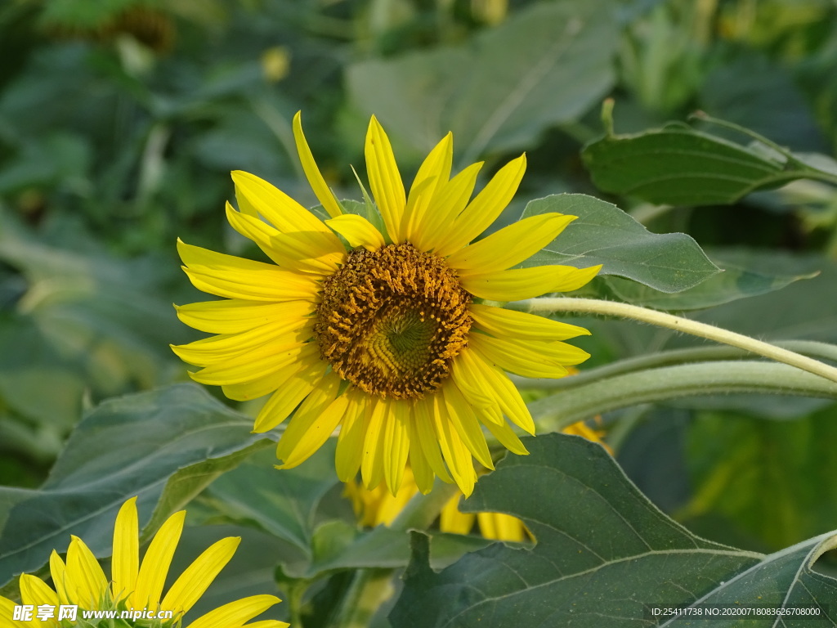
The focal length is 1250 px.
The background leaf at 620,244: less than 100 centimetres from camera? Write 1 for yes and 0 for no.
1
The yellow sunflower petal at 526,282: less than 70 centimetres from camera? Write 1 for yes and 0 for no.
1
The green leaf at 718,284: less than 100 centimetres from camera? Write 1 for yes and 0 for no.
1
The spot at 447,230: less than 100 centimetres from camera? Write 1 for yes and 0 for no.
1
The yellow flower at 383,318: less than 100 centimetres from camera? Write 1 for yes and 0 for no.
1
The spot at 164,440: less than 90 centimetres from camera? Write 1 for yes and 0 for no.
1
